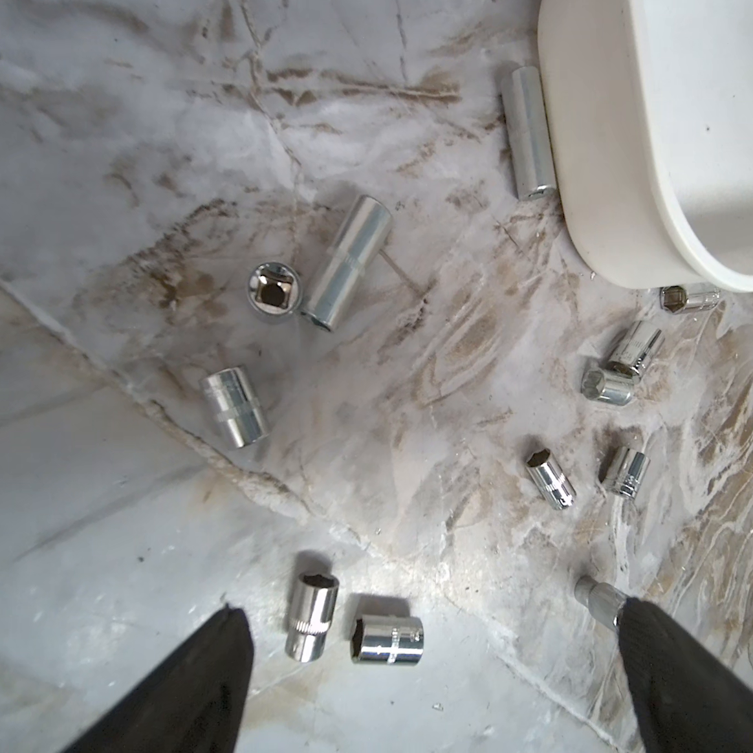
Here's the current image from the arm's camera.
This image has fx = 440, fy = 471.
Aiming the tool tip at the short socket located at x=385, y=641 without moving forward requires two centimetres to the left and seven centimetres down.
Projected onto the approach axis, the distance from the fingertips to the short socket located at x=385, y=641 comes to four centimetres.
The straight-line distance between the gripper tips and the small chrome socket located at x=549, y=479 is eleven centimetres.
